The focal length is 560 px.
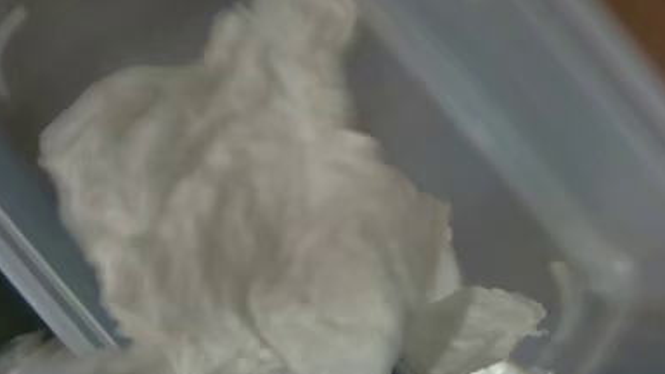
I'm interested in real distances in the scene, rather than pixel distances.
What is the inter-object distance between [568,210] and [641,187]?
0.124ft

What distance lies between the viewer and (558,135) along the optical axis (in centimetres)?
29.2

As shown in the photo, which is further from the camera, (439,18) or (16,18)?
(439,18)

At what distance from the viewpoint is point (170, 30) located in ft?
0.882

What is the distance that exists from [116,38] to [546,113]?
0.215 m

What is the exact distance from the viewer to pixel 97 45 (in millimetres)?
260

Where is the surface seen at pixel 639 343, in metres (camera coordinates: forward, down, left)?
(0.240, 0.069, -0.136)

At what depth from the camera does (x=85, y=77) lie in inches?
10.08

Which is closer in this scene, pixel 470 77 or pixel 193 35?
pixel 193 35

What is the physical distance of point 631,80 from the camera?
229 mm

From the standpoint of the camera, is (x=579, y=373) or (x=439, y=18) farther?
(x=439, y=18)

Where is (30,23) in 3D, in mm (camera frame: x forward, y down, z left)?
(255, -73, 133)

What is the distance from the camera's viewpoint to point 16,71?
250 mm

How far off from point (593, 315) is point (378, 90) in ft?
0.518

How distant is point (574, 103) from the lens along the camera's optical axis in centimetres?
26.9

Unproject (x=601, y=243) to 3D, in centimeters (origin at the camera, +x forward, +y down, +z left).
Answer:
(29.3, 3.0, -14.5)

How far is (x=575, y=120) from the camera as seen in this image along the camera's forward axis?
10.91 inches

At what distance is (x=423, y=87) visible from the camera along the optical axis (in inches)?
11.42

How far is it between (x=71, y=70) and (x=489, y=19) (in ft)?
0.645

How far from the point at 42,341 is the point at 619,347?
24.7 cm
